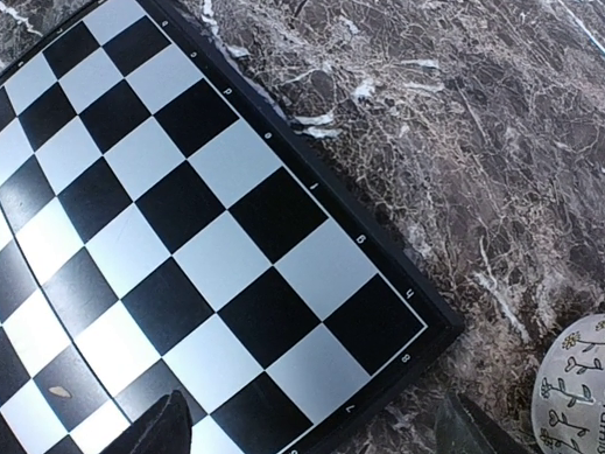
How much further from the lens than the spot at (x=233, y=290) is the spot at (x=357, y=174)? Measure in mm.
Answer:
Around 30 millimeters, I think.
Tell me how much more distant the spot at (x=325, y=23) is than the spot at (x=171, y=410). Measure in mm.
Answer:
Just about 129 millimeters.
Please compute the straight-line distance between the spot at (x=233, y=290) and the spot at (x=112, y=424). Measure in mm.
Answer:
Somewhere around 85 millimeters.
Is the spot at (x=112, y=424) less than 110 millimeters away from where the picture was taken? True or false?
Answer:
false
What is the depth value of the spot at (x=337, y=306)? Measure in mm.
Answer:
The camera is 165 millimeters from the spot at (x=337, y=306).
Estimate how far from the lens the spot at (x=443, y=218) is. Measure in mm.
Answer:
Approximately 192 millimeters.
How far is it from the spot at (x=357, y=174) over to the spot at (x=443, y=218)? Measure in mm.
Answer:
It comes to 49 millimeters.
